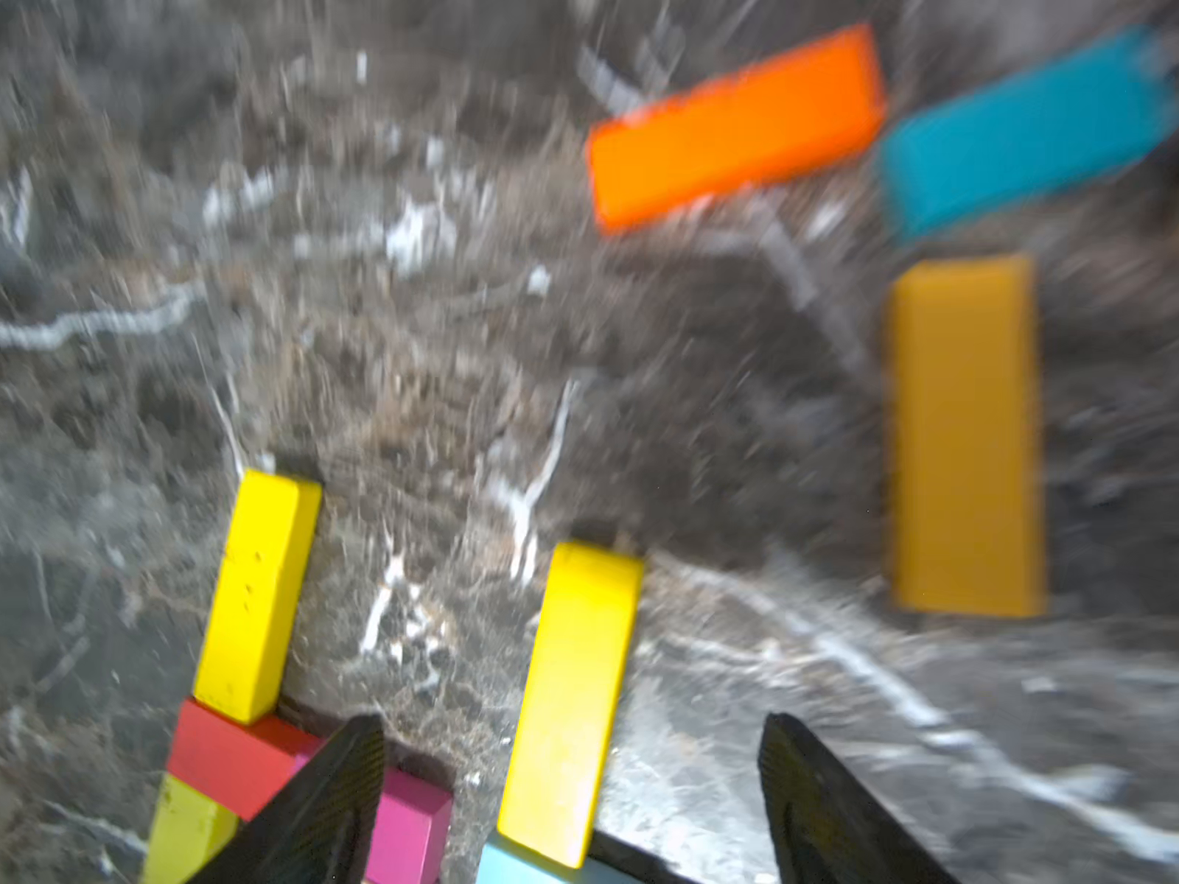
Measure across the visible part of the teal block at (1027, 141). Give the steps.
True size: about 3.3 cm
Endpoints: (1002, 79), (1048, 193)
Size in the image = sqrt((1048 - 1002)^2 + (193 - 79)^2) = 123 px
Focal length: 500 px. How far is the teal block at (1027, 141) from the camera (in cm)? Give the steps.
Distance = focal length * true size / size in the image = 500 * 3.3 / 123 = 13.4 cm
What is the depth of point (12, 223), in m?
0.288
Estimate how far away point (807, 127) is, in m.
0.156
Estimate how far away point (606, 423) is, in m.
0.180
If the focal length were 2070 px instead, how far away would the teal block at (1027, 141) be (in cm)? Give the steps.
Distance = focal length * true size / size in the image = 2070 * 3.3 / 123 = 55.5 cm
